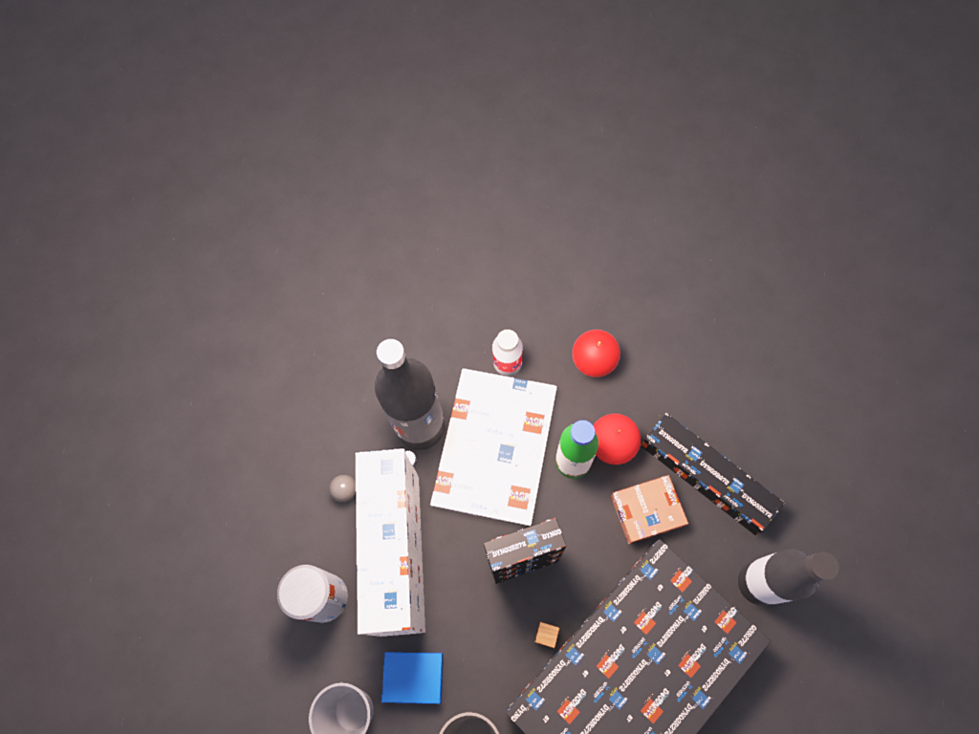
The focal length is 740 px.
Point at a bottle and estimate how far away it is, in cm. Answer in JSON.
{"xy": [785, 576], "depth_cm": 87.8}
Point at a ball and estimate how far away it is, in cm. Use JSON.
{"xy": [342, 488], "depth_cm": 105.6}
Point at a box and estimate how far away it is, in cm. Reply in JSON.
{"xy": [643, 658], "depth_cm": 94.6}
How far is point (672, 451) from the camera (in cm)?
106.0
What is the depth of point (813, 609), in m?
1.017
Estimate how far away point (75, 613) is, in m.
1.042
